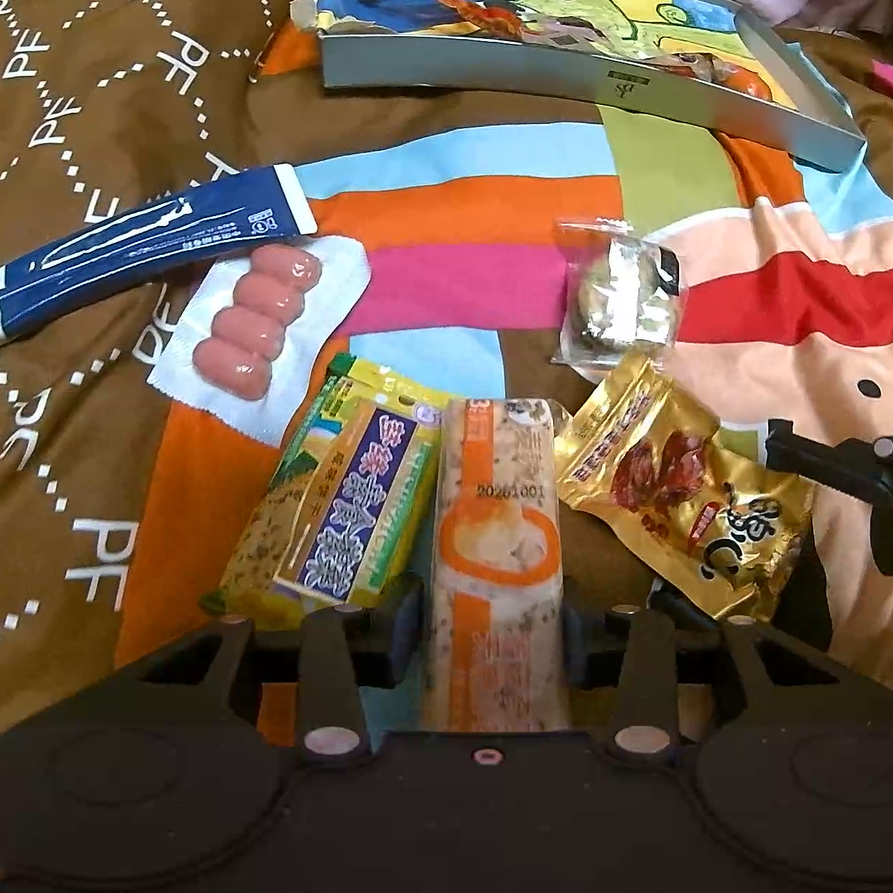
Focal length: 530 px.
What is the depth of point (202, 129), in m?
0.199
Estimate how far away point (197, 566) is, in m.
0.147
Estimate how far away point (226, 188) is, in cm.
18.3
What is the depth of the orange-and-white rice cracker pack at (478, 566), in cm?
13.6
